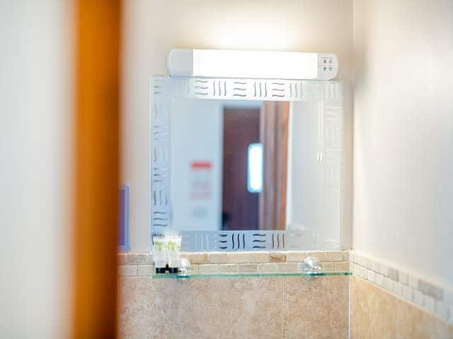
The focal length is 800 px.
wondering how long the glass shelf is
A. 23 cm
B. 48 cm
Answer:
B
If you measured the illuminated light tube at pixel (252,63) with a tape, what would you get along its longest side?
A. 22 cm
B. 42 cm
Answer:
B
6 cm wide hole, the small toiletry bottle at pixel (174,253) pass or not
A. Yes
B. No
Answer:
A
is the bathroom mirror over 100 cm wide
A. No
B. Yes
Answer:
A
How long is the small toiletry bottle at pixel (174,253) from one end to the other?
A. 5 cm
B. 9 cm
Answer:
B
